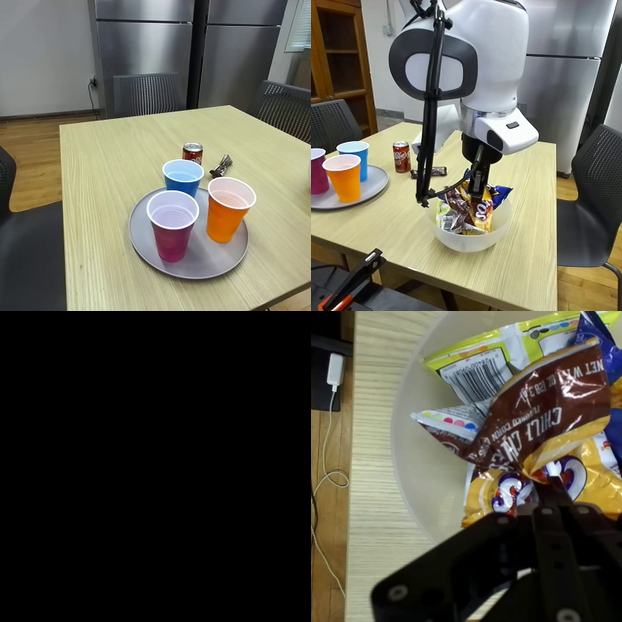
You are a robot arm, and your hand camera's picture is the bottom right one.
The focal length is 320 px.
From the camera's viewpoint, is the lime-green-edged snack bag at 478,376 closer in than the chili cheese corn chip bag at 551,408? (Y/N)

N

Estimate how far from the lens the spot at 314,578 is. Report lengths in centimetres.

118.9 centimetres

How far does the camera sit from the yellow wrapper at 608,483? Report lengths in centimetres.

16.5 centimetres

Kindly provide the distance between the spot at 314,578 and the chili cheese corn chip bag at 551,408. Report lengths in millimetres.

1272 millimetres

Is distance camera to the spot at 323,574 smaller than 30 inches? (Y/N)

N

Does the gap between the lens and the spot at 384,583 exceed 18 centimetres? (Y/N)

N

